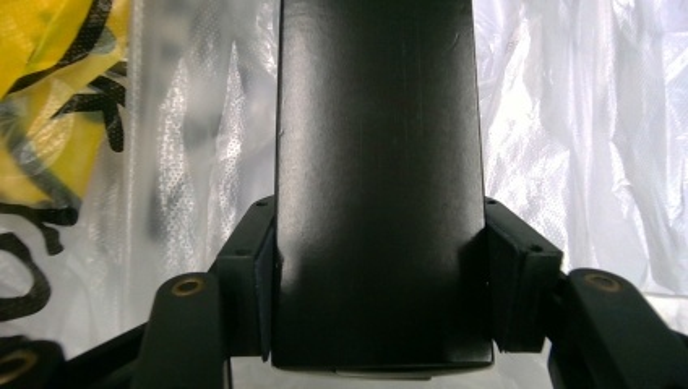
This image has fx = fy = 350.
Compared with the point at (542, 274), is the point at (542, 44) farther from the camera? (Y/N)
Y
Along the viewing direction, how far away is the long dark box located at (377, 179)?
8.4 cm
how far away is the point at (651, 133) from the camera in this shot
16.0 cm
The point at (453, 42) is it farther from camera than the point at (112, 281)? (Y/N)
N
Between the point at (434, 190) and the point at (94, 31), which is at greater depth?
the point at (94, 31)
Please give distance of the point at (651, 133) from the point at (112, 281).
23.3 cm
